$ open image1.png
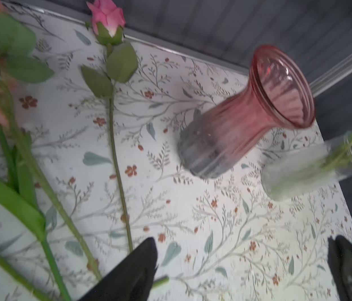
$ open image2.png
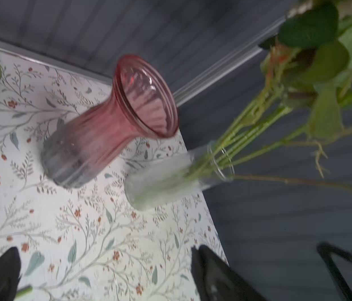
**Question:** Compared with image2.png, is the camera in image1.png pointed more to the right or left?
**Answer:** left

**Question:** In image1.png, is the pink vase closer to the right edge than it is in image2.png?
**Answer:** yes

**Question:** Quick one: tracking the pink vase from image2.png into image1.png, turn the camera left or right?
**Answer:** right

